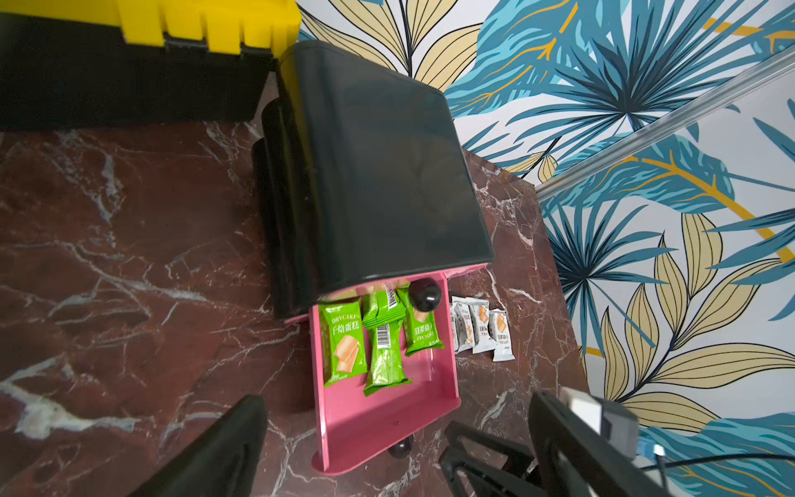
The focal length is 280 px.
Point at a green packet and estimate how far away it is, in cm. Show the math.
Pixel: (385, 375)
Opposite edges: (378, 327), (387, 387)
Apparent size = sqrt((387 - 378)**2 + (387 - 327)**2) = 61 px
Real size ~ 6.2 cm
Distance from the camera = focal length * real size / apparent size = 280 * 6.2 / 61 = 28.5 cm
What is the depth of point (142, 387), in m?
0.24
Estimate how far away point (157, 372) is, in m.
0.25
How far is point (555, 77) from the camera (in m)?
0.54
